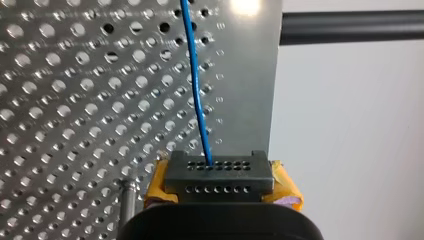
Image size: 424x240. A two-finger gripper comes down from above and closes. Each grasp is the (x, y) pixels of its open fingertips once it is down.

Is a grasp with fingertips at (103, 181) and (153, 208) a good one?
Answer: Yes

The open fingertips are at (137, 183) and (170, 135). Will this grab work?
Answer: No

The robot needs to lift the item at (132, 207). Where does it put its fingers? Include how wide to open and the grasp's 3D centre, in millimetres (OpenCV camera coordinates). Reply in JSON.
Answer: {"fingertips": [[113, 190], [143, 201]], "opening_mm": 28, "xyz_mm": [-72, 58, 258]}

